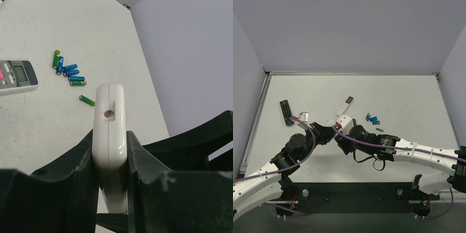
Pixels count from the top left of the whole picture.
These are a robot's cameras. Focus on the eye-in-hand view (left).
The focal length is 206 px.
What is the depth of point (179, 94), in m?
0.794
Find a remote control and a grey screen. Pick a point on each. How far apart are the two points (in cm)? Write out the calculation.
Remote control: at (109, 100), depth ≈ 10.8 cm
Grey screen: at (20, 73), depth ≈ 32.7 cm
Gap across the image ≈ 16.4 cm
Depth gap = 32.7 − 10.8 = 21.9 cm
Straight-line distance = √(gap across the image² + depth gap²) = √(16.4² + 21.9²) = 27.4 cm
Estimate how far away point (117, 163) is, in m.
0.085
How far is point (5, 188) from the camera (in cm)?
3.2
